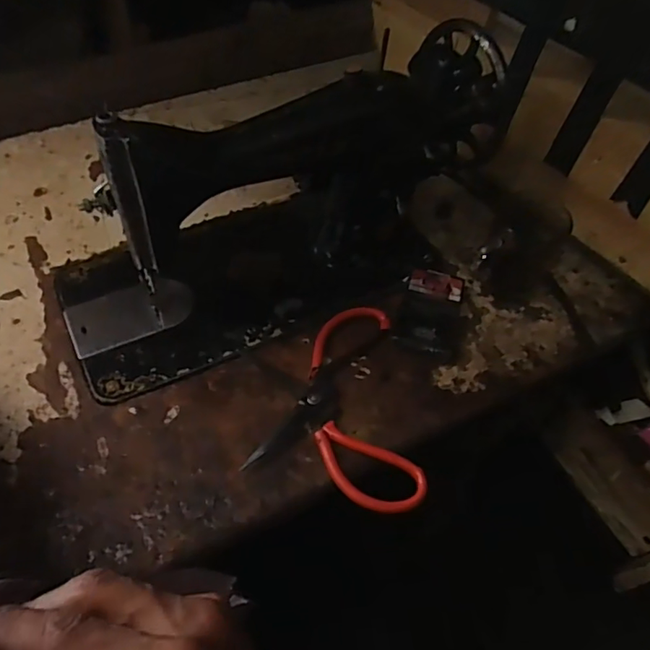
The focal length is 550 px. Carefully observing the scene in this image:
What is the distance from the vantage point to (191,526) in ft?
1.349

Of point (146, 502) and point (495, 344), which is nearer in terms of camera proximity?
point (146, 502)

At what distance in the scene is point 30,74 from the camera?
2.423 feet

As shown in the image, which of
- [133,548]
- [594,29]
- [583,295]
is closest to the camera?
[133,548]

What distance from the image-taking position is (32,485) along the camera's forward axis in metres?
0.423

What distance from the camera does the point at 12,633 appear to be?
206mm

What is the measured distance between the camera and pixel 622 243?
54.8 centimetres

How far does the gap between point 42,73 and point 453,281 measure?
62.8cm

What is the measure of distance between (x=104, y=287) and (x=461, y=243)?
37.6cm

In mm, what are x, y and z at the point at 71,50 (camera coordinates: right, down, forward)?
(-350, -378, 755)

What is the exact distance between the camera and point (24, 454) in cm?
43.7

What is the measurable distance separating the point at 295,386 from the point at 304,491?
0.095 m

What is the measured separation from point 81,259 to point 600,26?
538 millimetres

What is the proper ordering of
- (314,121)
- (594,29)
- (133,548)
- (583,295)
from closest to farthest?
(133,548)
(314,121)
(594,29)
(583,295)

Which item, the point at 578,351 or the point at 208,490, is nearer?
the point at 208,490

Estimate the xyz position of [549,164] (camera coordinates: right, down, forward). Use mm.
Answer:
(234, -167, 569)

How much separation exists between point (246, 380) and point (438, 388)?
17.4 cm

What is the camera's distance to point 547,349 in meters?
0.525

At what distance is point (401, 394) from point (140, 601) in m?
0.304

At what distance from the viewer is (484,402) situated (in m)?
0.492

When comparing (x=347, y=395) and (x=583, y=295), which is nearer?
(x=347, y=395)

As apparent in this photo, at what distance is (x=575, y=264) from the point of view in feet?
1.945

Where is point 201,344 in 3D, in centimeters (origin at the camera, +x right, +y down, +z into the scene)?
(-11.5, 1.9, 51.0)
